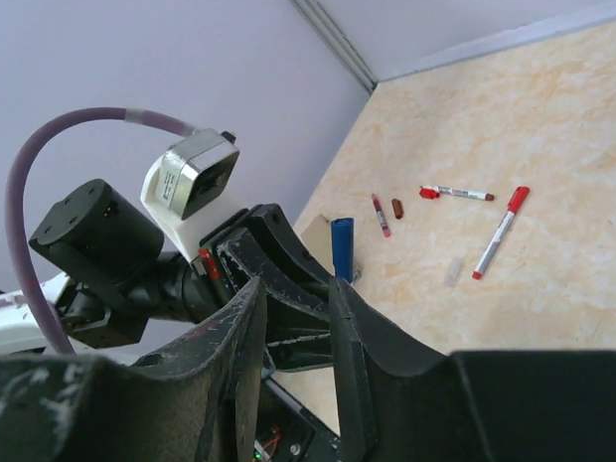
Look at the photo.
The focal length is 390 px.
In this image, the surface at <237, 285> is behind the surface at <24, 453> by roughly 204 mm.
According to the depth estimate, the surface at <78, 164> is 682 mm from the camera.
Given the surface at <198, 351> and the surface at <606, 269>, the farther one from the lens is the surface at <606, 269>.
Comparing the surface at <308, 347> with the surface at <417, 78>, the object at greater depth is the surface at <417, 78>.
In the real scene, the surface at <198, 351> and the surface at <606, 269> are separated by 458 mm, point to point.
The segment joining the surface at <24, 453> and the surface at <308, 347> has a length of 229 mm.
